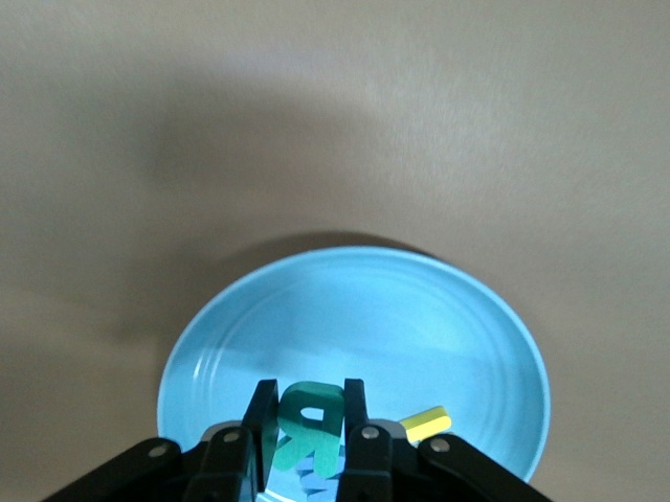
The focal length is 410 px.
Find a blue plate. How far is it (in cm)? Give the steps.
Pixel: (396, 319)
Edges: (180, 338), (545, 372)
Span in pixels = √((545 − 180)² + (372 − 338)²) = 367 px
True span ≈ 17.2 cm
Distance = focal length × true span ÷ span in pixels = 410 × 17.2 ÷ 367 = 19.2 cm
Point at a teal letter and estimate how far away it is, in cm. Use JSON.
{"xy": [308, 434], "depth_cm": 14.3}
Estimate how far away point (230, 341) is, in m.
0.207
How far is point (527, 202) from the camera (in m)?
0.195
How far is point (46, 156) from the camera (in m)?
0.184
